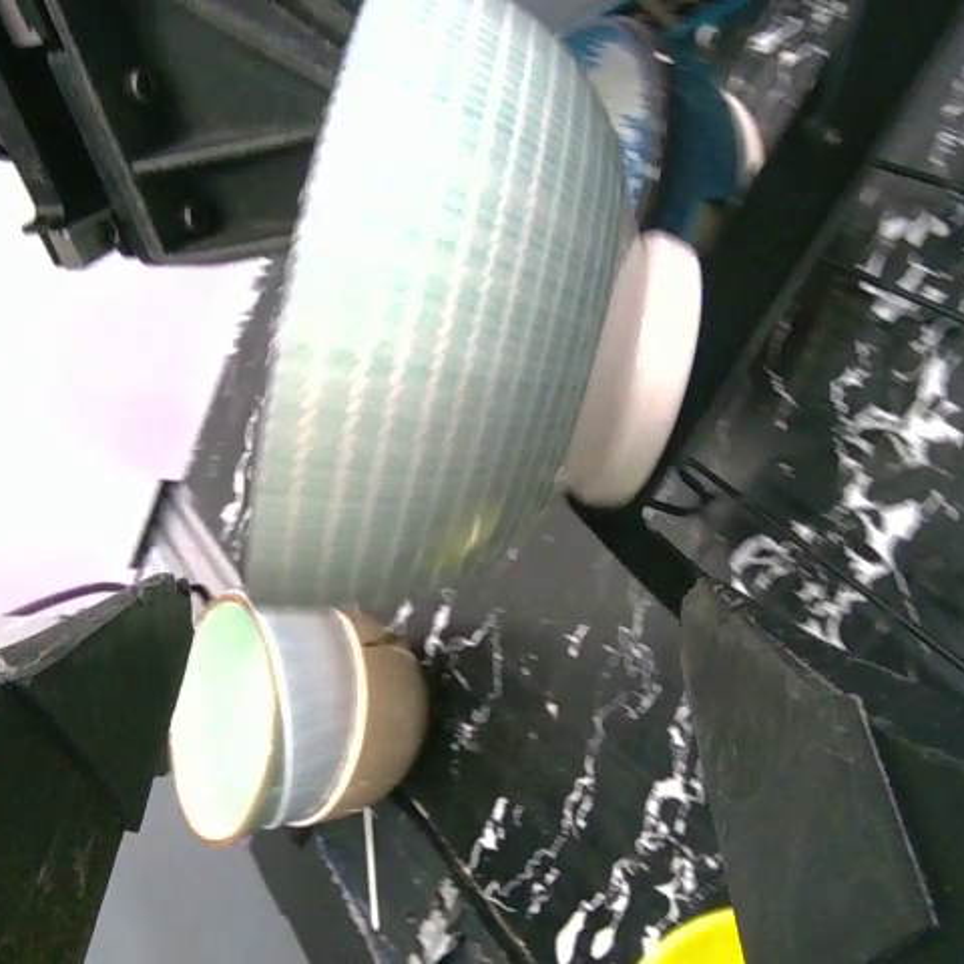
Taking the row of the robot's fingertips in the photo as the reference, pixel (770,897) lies below it.
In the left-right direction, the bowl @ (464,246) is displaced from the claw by 0.7 cm right.
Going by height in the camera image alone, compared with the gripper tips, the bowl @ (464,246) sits higher.
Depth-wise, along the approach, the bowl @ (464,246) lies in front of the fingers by 0.7 cm.
